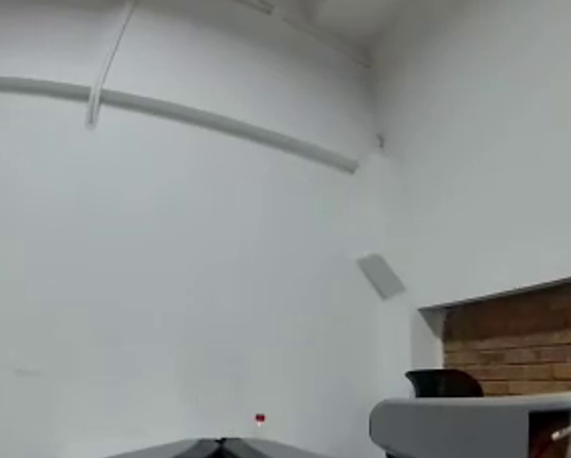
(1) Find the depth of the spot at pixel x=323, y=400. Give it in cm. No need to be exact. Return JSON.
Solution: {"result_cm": 115}
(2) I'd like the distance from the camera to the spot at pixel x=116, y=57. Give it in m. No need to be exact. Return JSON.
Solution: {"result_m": 1.23}
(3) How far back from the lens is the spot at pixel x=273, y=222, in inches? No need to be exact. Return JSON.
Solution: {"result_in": 53}
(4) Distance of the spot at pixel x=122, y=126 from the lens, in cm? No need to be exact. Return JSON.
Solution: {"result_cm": 118}
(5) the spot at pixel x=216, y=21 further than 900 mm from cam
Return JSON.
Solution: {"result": true}
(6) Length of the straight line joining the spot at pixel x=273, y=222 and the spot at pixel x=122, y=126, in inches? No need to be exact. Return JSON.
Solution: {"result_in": 31}
